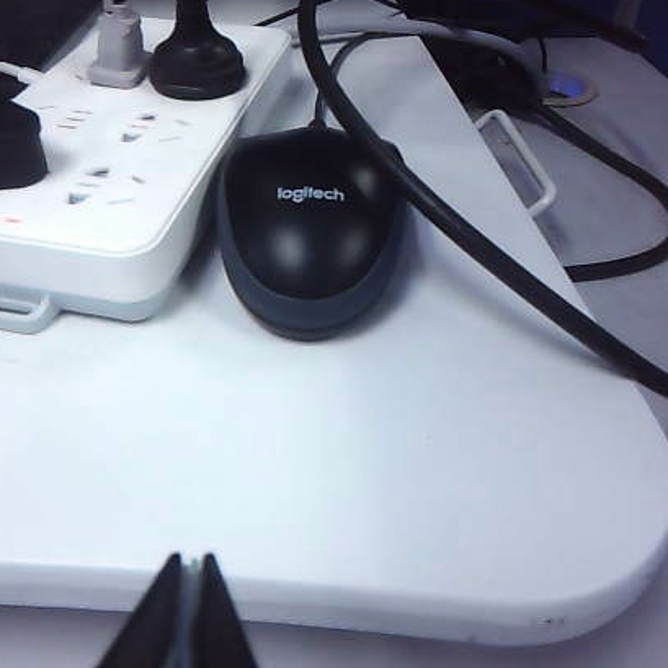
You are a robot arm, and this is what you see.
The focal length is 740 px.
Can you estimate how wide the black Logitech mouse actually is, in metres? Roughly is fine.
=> About 0.06 meters
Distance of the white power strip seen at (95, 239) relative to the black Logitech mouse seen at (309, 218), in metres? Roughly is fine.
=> About 0.06 meters
